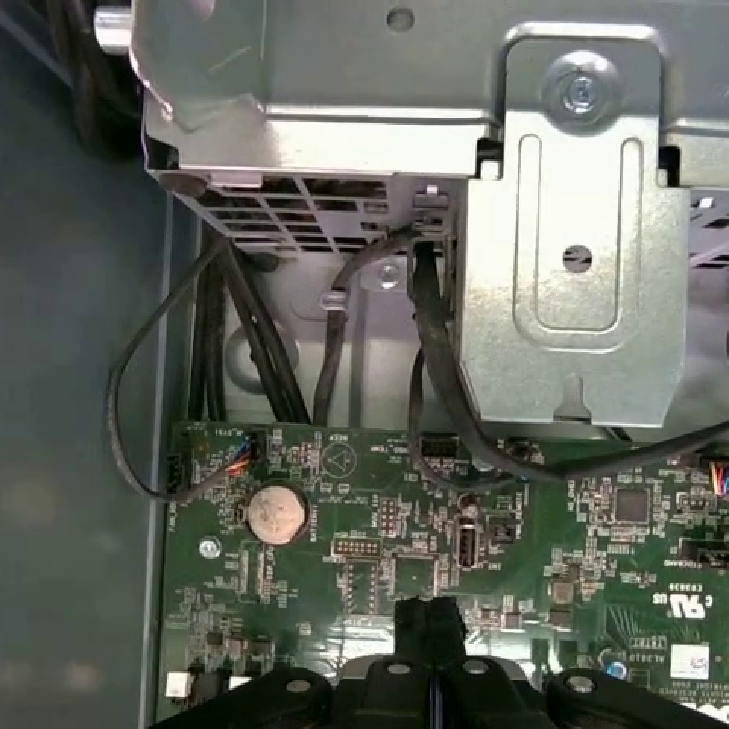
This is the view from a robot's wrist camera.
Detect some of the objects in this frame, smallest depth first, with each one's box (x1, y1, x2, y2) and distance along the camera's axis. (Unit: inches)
- silver screw: [566, 676, 595, 694]; 3.9 in
- silver metal bracket: [457, 23, 690, 427]; 5.1 in
- silver screw: [563, 74, 598, 115]; 5.1 in
- black cable: [313, 226, 413, 427]; 7.3 in
- silver screw: [199, 538, 222, 560]; 8.3 in
- black cable: [217, 245, 310, 424]; 8.6 in
- silver screw: [378, 264, 399, 289]; 8.8 in
- black cable: [187, 281, 207, 421]; 8.9 in
- black cable: [202, 264, 228, 422]; 9.0 in

